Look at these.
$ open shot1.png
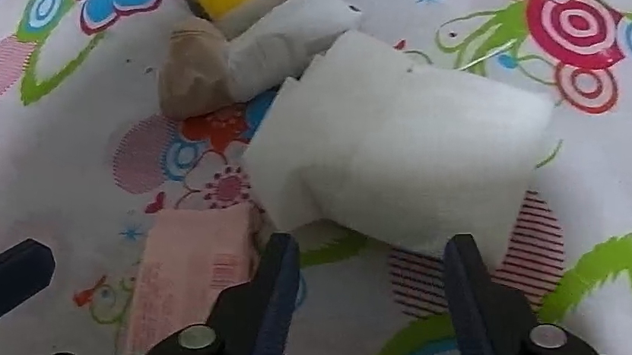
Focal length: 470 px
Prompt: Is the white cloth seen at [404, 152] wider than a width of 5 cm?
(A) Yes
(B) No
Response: (A) Yes

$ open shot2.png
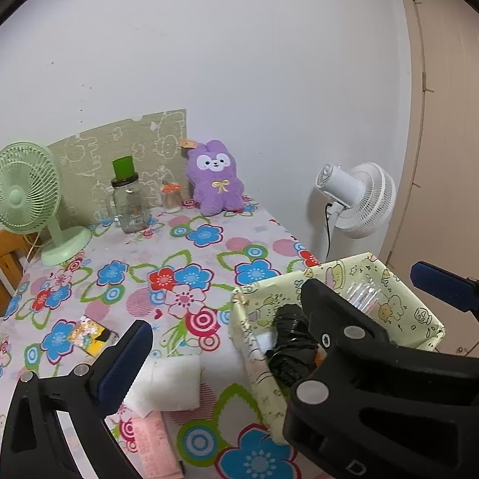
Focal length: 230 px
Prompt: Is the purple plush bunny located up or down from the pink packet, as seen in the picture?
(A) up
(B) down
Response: (A) up

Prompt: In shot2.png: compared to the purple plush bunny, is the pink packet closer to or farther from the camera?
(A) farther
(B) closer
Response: (B) closer

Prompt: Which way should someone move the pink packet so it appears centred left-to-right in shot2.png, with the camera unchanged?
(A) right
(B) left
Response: (A) right

